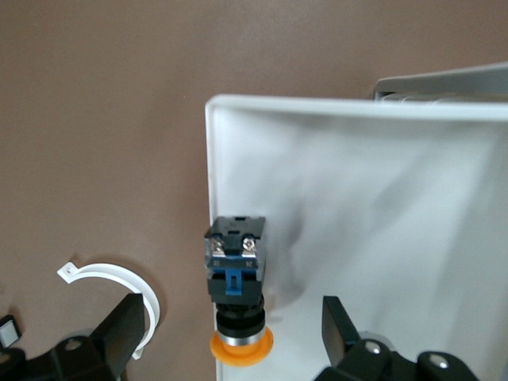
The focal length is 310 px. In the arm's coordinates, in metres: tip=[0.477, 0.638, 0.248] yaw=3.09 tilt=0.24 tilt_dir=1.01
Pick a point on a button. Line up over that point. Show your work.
Button: pixel (235, 296)
Where the gripper would land: (237, 298)
Error right in the picture ≈ -0.001 m
Error up in the picture ≈ 0.001 m
Picture right, in the arm's axes = (cos(yaw), sin(yaw)) = (cos(3.09), sin(3.09)) = (-0.999, 0.052)
Picture up, in the arm's axes = (-sin(yaw), cos(yaw)) = (-0.052, -0.999)
Move = error right × picture right + error up × picture up = -0.001 × (-0.999, 0.052) + 0.001 × (-0.052, -0.999) = (0.001, -0.001) m
Goal = tip + move = (0.477, 0.638) + (0.001, -0.001) = (0.478, 0.637) m
Distance to move = √(0.001² + (-0.001)²) = 0.001 m
Lined up to begin with (within 0.02 m)? 0.001 < 0.02, so yes
